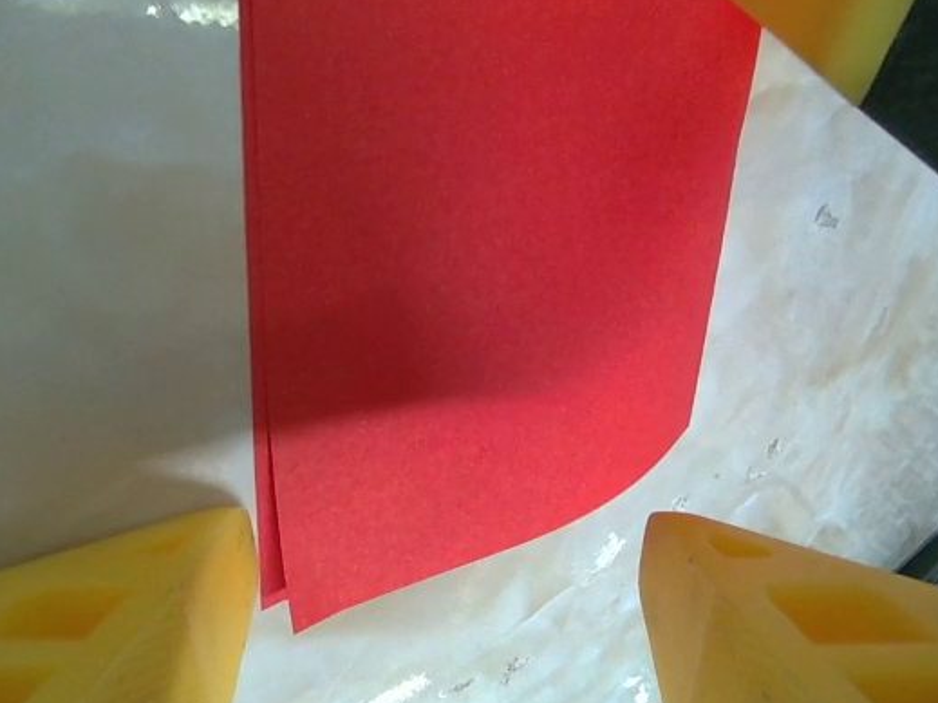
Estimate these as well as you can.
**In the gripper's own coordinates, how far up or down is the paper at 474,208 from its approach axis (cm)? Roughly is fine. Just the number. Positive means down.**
-4

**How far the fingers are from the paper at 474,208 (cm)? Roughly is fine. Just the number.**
5

